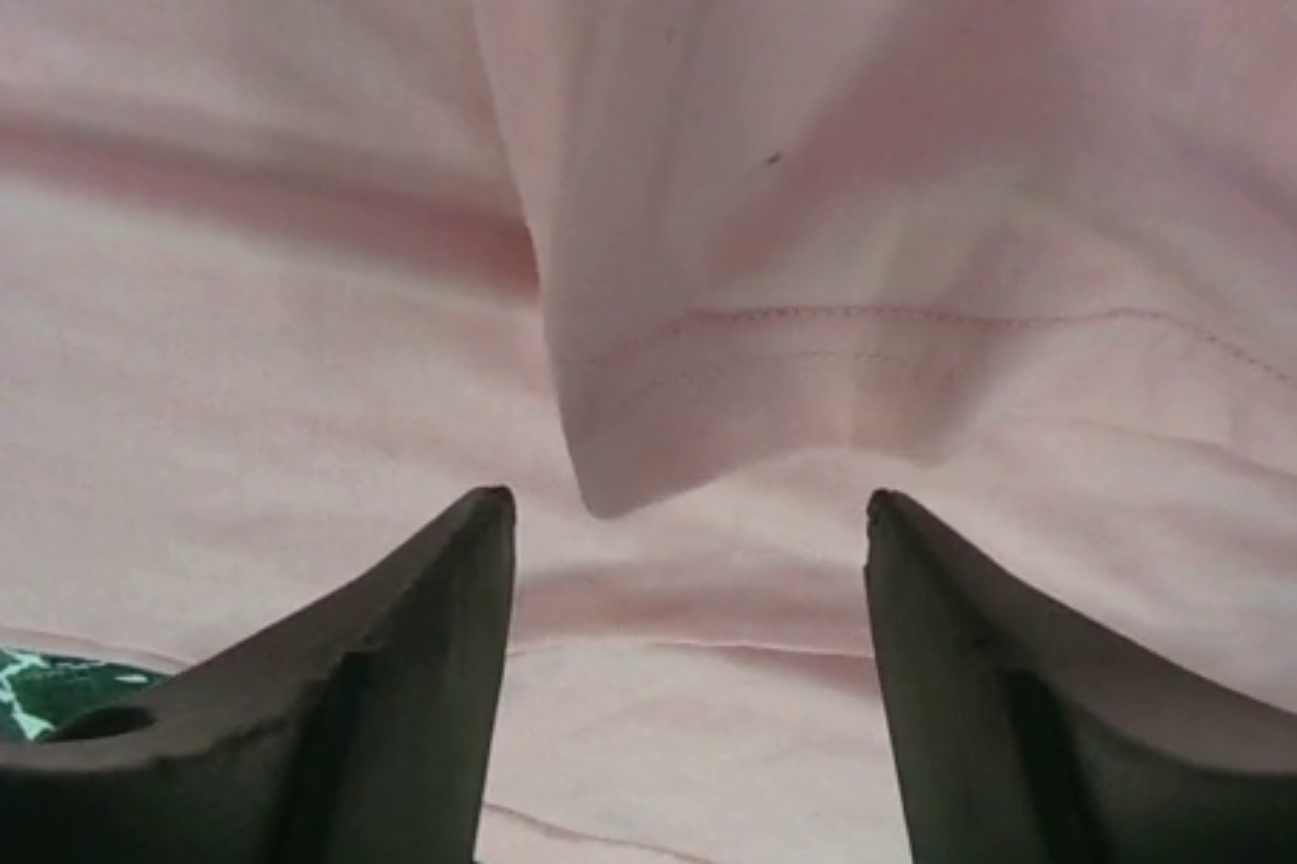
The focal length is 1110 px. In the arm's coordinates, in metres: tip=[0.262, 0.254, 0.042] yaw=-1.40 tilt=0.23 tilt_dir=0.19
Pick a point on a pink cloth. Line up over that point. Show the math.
Pink cloth: at (700, 114)
Where the gripper would land: (685, 424)
Offset right in the picture: about 0.003 m
Offset up in the picture: about 0.046 m
Picture right, in the arm's axes = (cos(yaw), sin(yaw)) = (cos(-1.40), sin(-1.40)) = (0.170, -0.985)
Picture up, in the arm's axes = (-sin(yaw), cos(yaw)) = (0.985, 0.170)
Move = offset right * picture right + offset up * picture up = 0.003 * (0.170, -0.985) + 0.046 * (0.985, 0.170) = (0.046, 0.005) m
New position = tip + move = (0.262, 0.254) + (0.046, 0.005) = (0.308, 0.259) m
Distance to move = sqrt(0.046^2 + 0.005^2) = 0.046 m
Lined up before moving (within 0.02 m)? 0.046 >= 0.02, so no
